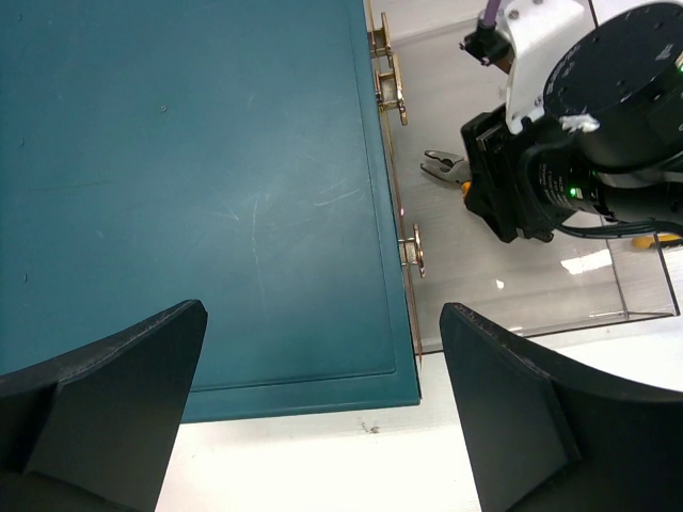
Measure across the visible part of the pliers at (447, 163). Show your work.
Real span ≈ 2.9 cm
Edges: (443, 180), (450, 153)
Span in the image = √((450 − 443)² + (180 − 153)²) = 28 px
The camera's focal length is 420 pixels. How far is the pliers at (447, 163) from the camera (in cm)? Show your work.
Depth = focal length × real span ÷ span in the image = 420 × 2.9 ÷ 28 = 43.5 cm
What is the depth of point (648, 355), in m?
0.36
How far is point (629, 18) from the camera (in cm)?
16.6
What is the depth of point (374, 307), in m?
0.19
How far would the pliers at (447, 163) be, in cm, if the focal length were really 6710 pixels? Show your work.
Depth = focal length × real span ÷ span in the image = 6710 × 2.9 ÷ 28 = 695.0 cm
